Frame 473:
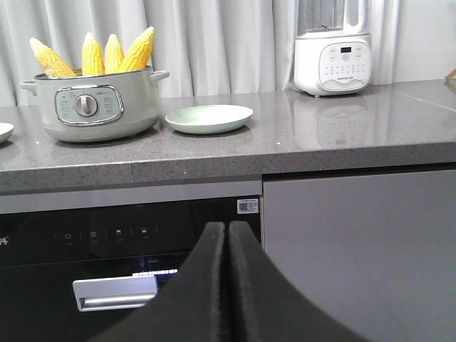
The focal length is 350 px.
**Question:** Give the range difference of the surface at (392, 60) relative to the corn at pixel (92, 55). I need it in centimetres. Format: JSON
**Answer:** {"answer_cm": 35.8}

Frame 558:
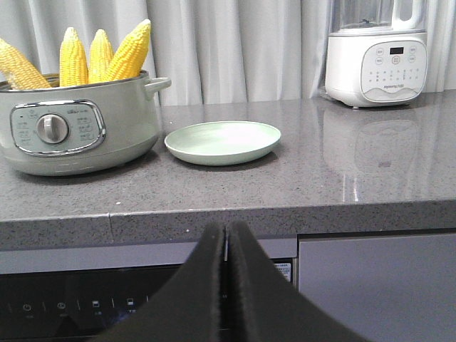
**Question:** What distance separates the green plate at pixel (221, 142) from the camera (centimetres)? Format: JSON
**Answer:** {"answer_cm": 64.1}

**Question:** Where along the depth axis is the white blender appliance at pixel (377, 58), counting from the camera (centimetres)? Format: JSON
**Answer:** {"answer_cm": 77.3}

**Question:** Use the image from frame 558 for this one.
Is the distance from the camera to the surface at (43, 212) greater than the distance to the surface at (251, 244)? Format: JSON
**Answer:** {"answer": true}

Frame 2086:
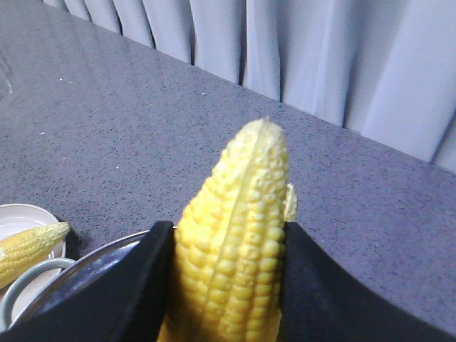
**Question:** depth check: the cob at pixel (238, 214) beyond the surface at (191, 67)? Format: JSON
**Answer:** {"answer": false}

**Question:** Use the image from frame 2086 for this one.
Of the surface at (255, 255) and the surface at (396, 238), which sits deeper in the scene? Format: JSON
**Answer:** {"answer": "surface at (396, 238)"}

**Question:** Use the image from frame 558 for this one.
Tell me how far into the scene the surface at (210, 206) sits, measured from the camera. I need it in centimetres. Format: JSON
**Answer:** {"answer_cm": 42.4}

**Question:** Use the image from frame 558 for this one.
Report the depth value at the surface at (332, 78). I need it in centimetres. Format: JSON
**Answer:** {"answer_cm": 88.0}

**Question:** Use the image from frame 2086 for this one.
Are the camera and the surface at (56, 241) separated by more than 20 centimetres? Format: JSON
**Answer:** {"answer": true}

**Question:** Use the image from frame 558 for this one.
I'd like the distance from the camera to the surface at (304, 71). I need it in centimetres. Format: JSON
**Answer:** {"answer_cm": 100.0}

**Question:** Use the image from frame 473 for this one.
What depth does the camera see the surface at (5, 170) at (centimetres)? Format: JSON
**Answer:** {"answer_cm": 61.0}

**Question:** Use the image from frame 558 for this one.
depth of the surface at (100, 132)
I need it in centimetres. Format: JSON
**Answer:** {"answer_cm": 49.8}

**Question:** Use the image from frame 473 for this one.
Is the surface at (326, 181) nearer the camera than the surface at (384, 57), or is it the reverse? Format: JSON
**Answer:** {"answer": "surface at (326, 181)"}

